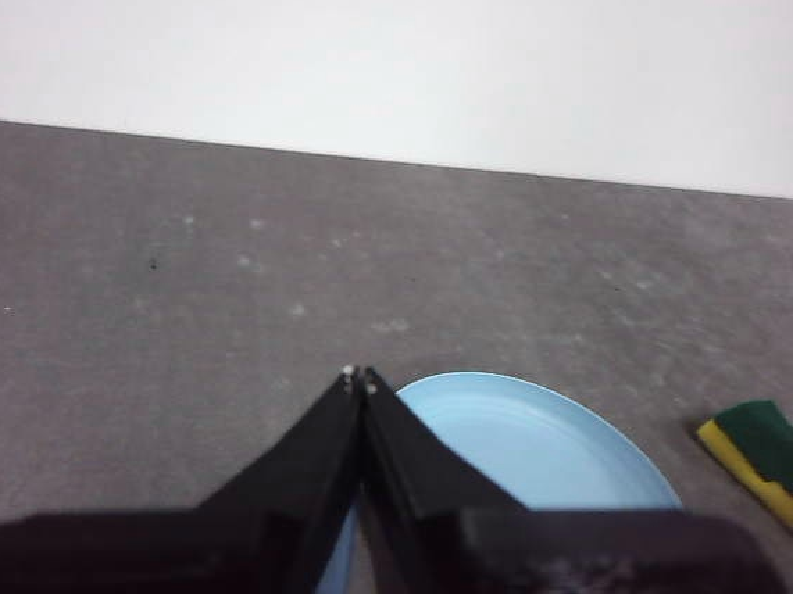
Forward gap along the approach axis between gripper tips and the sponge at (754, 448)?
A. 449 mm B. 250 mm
B

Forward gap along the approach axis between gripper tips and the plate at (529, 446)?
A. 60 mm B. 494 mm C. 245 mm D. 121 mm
C

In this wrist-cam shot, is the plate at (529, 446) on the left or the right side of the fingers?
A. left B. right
B

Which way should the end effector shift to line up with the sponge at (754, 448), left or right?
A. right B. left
A

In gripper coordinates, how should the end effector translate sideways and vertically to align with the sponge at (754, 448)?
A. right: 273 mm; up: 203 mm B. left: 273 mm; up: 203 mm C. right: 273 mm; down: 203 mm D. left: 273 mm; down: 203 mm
C

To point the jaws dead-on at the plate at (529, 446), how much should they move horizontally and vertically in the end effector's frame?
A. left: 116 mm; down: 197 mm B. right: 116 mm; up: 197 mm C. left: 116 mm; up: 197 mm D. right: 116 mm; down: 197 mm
D

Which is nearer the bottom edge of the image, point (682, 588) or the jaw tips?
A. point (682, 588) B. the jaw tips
A

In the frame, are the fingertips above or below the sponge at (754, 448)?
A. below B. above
B

